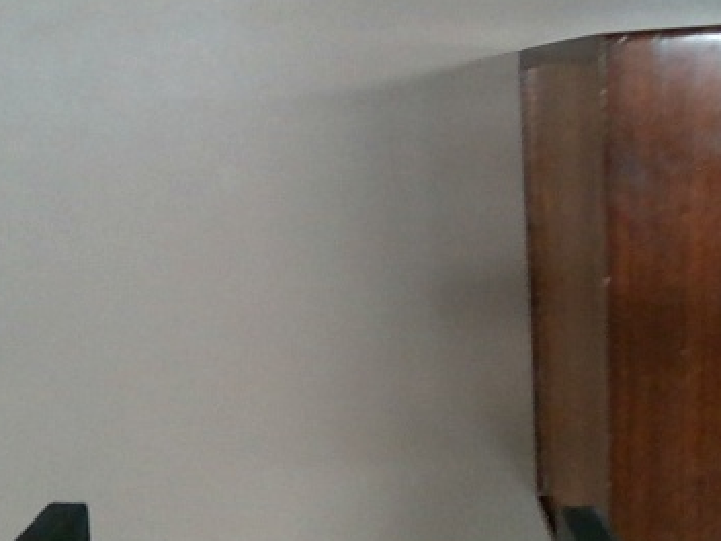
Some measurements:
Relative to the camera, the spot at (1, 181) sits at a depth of 583mm.
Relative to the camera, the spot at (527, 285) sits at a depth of 591mm.
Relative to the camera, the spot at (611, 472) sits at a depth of 396mm.
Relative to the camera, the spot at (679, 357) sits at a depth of 381mm.
